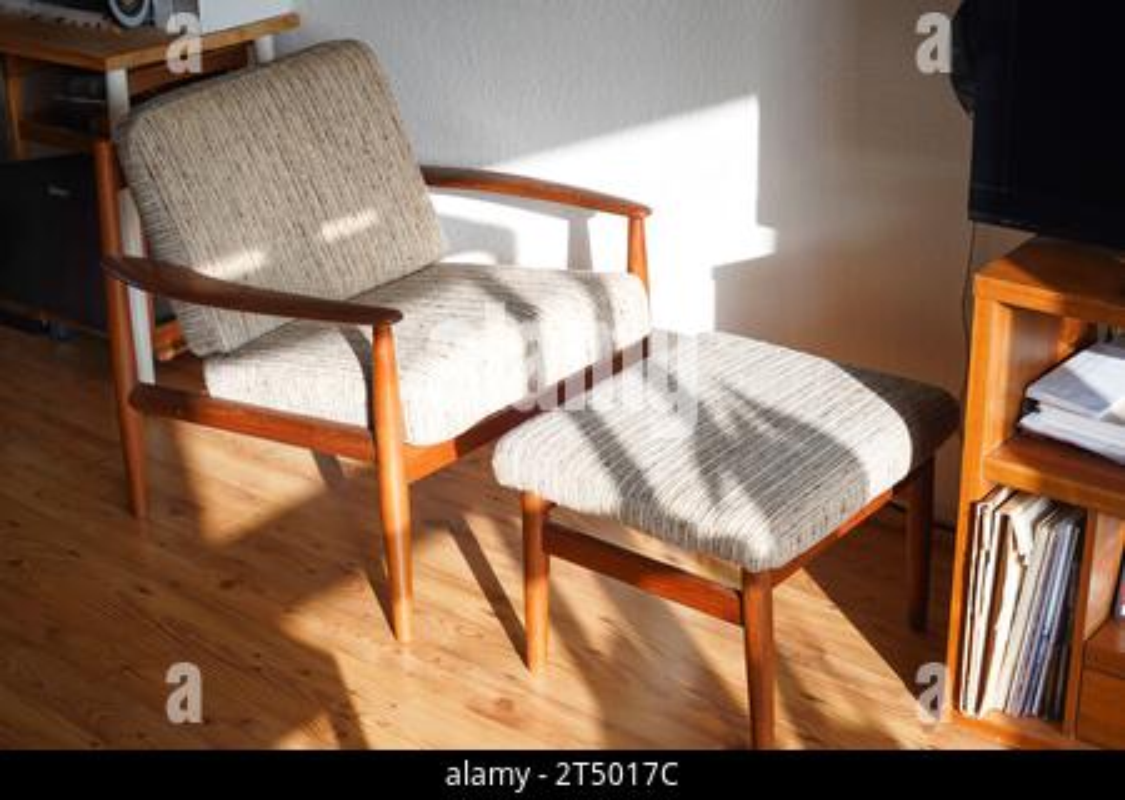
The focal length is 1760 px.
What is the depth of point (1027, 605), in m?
2.268
